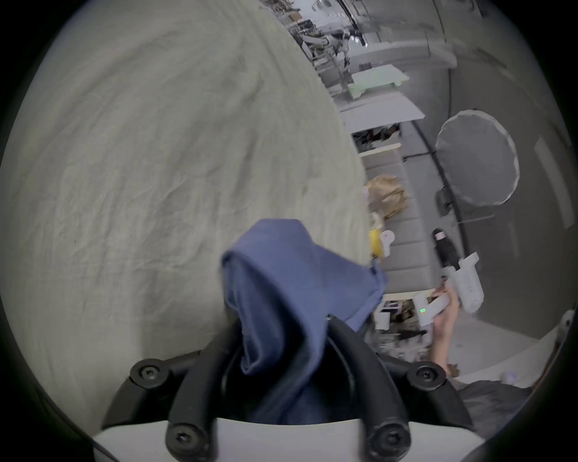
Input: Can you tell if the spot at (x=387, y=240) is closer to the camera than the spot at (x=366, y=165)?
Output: yes
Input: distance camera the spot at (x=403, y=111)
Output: 2.065 metres
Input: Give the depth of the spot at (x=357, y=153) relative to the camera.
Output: 1.120 metres
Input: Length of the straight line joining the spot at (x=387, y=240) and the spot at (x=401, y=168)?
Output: 0.716 metres
